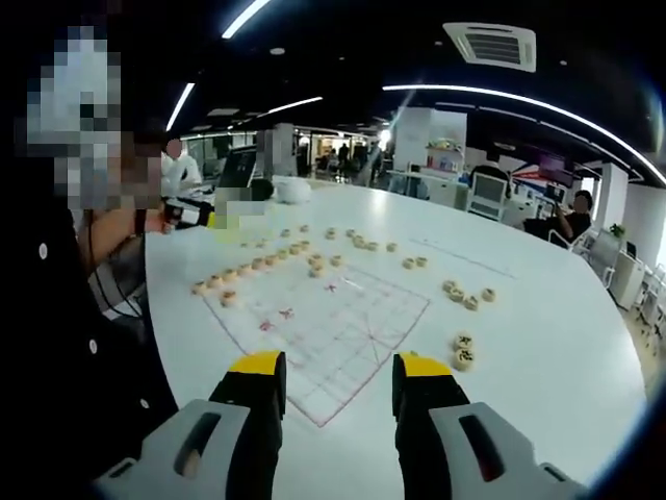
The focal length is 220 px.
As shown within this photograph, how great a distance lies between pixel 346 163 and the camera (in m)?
5.199

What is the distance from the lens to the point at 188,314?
24.9cm

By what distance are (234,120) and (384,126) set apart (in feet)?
13.058

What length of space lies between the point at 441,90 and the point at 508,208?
3.026 m

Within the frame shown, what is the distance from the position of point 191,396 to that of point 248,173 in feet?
2.681

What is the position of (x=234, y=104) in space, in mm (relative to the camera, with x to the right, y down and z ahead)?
(-2555, -3559, 4010)

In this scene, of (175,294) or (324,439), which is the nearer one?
(324,439)

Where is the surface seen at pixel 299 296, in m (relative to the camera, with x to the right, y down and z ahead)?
(-0.060, 0.067, 0.315)

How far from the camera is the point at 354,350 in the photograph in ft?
0.749

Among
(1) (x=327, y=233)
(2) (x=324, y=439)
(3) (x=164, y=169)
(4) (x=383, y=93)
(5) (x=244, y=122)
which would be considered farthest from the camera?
(5) (x=244, y=122)

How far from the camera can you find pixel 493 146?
3.970 m

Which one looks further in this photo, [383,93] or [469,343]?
[383,93]

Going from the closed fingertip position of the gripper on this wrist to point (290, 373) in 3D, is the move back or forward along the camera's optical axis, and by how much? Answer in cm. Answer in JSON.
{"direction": "forward", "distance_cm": 6.6}

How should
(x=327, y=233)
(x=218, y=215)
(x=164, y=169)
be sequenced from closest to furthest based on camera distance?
(x=164, y=169) < (x=218, y=215) < (x=327, y=233)

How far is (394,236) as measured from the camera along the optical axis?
0.557 metres

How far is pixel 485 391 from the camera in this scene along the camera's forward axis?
161mm

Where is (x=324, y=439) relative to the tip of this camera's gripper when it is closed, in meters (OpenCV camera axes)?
(-0.024, 0.100, 0.004)

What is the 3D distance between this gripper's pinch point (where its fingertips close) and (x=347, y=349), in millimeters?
115

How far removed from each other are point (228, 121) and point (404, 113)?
4567mm

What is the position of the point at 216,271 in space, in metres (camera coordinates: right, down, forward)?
(-0.226, 0.037, 0.358)

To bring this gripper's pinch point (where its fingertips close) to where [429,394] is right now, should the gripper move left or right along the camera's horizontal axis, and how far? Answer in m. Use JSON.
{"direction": "right", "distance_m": 0.021}

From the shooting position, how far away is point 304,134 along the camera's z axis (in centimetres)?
512.9

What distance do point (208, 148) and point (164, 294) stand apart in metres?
6.282

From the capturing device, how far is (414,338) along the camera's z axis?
0.246 m

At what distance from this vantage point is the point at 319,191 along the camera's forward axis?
43.31 inches

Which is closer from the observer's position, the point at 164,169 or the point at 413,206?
the point at 164,169

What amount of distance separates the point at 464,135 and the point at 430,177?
49.22 inches
